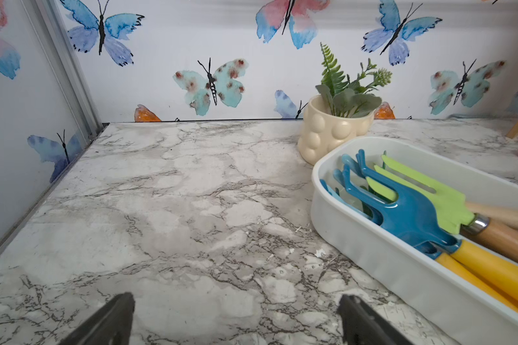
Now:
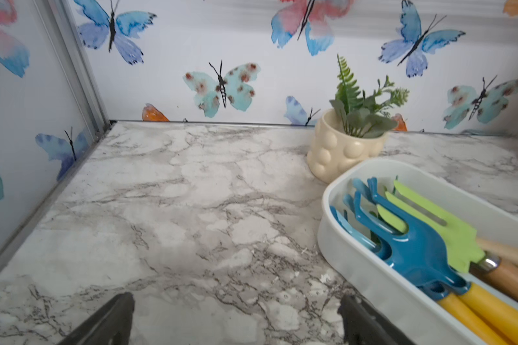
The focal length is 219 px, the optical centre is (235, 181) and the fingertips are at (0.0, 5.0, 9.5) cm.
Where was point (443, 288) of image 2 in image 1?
[435, 249]
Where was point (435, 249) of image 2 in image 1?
[426, 213]
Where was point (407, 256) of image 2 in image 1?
[398, 222]
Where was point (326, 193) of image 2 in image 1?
[315, 168]
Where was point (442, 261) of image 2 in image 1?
[432, 224]
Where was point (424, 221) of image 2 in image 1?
[414, 188]
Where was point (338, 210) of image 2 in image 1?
[329, 185]
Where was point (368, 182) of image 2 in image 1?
[356, 157]
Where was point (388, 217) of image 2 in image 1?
[378, 188]
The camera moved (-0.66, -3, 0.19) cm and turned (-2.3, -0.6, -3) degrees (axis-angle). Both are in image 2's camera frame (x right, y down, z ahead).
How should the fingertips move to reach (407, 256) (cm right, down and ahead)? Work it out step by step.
Same point in image 1: (398, 222)
Lens distortion: small
Without the rotation = (398, 222) rotated by (2.3, 0.6, 3) degrees = (398, 222)
Shift in y = 222 - 256 = -34 px
Pixels from centre = 222 - 181 = 41 px
Depth = (focal length * move down - pixels from centre * move ahead) / shift = (219 * (-3) - 41 * 0.19) / (-34) = (-657 - 7.79) / (-34) = -664.79 / (-34) = 19.6 cm
Right of the camera ≈ 15.4 cm
Down from the camera ≈ 6.3 cm
From the fingertips = (right, down, depth) - fingertips = (15.4, 6.3, 19.6) - (0.0, 5.0, 9.5) = (15.4, 1.3, 10.1) cm
Is that point where the fingertips would close? no
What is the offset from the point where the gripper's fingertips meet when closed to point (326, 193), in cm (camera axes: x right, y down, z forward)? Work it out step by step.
Same point in image 1: (315, 168)
Lens distortion: small, but non-square pixels can throw off triangulation
Estimated depth ≈ 23.1 cm
Right of the camera ≈ 9.5 cm
Down from the camera ≈ 1.1 cm
From the fingertips = (right, down, depth) - fingertips = (9.5, 1.1, 23.1) - (0.0, 5.0, 9.5) = (9.5, -3.9, 13.6) cm
Is that point where the fingertips would close? no
